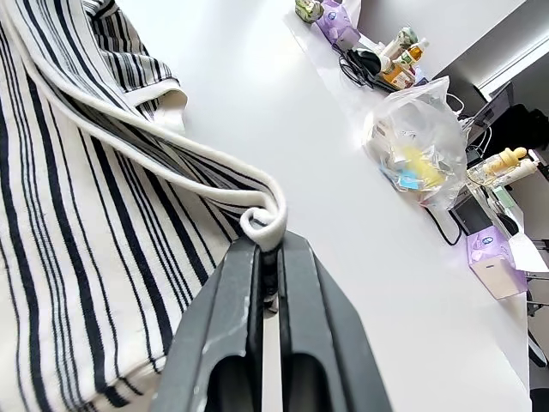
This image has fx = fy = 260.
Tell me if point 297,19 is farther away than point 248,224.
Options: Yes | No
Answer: Yes
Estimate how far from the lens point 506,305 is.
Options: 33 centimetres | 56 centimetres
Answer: 56 centimetres
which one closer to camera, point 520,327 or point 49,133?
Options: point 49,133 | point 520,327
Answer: point 49,133
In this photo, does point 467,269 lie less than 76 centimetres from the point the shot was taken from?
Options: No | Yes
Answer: Yes
